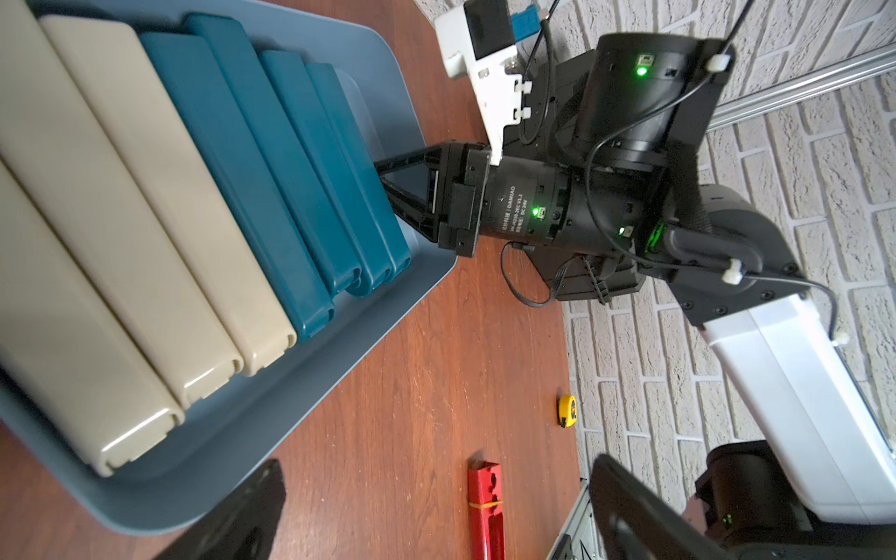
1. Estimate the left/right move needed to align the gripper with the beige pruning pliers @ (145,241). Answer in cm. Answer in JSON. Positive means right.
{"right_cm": -11.5}
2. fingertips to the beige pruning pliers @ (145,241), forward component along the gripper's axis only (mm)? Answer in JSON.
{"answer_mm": 54}
